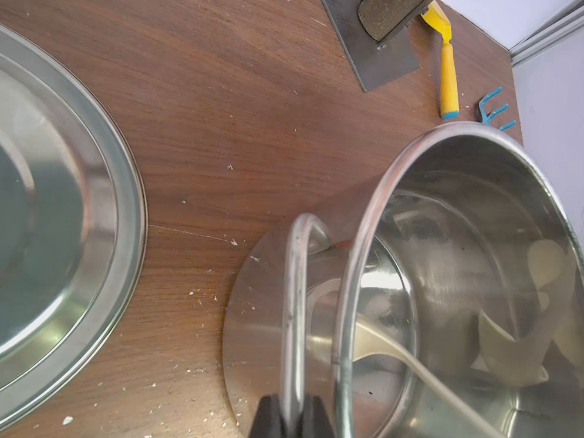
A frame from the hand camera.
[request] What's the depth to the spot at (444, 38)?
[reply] 50.3 centimetres
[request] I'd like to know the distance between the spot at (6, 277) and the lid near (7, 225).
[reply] 3.1 centimetres
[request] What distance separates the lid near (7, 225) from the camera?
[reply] 18.6 centimetres
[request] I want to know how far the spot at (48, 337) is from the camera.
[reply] 19.0 centimetres
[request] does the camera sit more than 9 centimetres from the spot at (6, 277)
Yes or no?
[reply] yes
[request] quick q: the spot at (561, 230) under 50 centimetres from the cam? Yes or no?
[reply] yes
